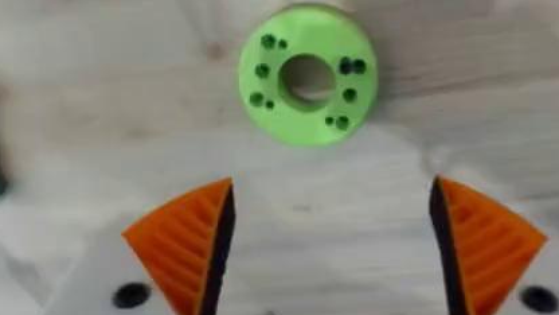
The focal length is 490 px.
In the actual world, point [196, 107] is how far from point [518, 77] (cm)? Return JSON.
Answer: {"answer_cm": 21.5}
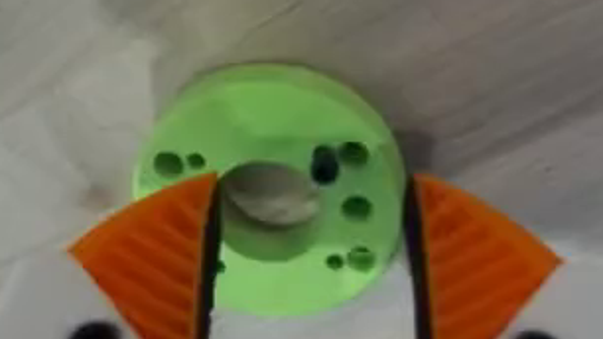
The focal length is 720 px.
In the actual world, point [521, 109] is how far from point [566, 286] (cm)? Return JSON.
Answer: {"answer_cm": 10.1}
